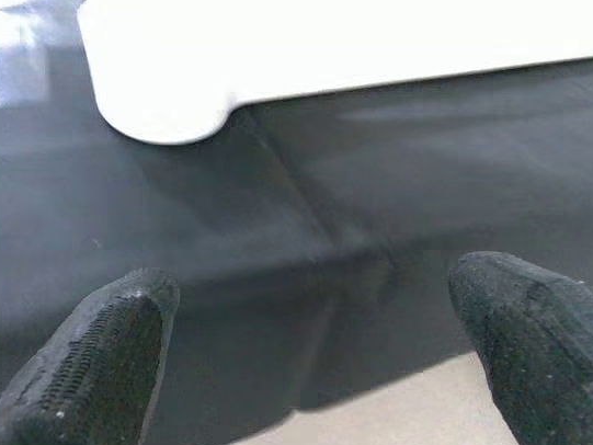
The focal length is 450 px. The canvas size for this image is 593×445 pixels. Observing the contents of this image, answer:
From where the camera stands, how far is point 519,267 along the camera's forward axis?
0.085 meters

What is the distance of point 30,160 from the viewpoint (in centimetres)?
18.6

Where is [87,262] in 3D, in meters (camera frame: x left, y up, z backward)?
(0.077, -0.015, -0.159)

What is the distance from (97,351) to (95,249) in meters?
0.108

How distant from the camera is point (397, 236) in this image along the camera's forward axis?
0.671ft

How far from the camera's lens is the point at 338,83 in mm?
254

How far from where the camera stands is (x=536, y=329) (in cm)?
7.0

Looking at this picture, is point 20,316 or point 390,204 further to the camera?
point 390,204

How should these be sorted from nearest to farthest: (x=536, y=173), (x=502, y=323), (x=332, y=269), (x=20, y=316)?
(x=502, y=323)
(x=20, y=316)
(x=332, y=269)
(x=536, y=173)

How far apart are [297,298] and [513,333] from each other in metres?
0.125

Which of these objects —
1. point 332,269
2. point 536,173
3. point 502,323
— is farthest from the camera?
point 536,173

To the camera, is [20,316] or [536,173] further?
[536,173]

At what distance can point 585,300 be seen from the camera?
71 mm

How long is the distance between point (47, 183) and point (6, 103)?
0.199 ft

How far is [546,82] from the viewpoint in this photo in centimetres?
33.1

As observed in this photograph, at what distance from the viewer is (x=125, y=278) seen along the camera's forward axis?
0.283 ft

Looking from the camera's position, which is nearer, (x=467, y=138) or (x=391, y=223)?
(x=391, y=223)

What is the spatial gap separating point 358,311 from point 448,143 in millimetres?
113

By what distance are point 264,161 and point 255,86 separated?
0.141 ft

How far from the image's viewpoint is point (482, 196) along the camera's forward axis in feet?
0.759

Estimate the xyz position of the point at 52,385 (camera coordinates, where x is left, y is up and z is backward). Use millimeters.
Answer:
(34, -23, -59)

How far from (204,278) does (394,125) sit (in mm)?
148

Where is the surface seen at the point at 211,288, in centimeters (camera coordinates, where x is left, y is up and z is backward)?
(3.4, -2.6, -17.2)
